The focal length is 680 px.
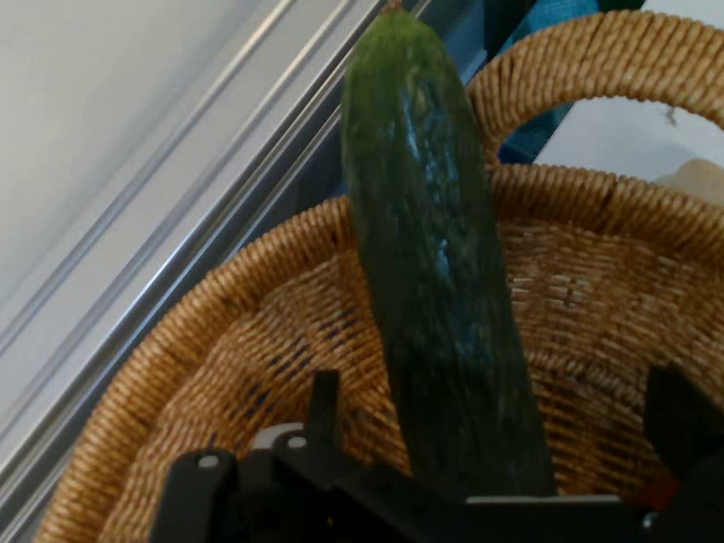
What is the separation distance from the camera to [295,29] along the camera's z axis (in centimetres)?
38.0

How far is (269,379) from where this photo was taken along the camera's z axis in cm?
25.6

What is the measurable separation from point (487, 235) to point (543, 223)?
0.174 ft

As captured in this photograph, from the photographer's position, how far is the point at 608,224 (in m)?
0.236

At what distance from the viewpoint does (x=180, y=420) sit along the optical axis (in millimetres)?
243

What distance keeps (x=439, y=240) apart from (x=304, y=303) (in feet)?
0.247

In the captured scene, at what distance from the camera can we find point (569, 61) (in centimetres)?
20.6

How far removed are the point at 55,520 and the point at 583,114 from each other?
0.280m

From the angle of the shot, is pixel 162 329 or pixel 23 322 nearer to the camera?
pixel 162 329

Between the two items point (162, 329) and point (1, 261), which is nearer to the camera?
point (162, 329)

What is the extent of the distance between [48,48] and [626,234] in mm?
247

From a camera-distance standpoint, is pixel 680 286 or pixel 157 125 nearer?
pixel 680 286

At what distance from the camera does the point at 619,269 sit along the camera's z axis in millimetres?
245

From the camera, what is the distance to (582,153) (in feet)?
1.068

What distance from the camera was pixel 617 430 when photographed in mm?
255

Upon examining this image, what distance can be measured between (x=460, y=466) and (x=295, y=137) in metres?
0.215

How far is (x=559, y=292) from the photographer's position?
255 millimetres

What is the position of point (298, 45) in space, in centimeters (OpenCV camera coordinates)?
(-3.5, -12.3, 37.6)

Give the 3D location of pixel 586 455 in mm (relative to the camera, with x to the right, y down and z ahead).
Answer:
(83, 69, 256)

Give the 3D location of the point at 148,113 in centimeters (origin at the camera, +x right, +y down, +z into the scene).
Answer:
(-11.2, -8.3, 36.2)

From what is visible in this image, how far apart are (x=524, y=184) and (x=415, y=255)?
0.060 m
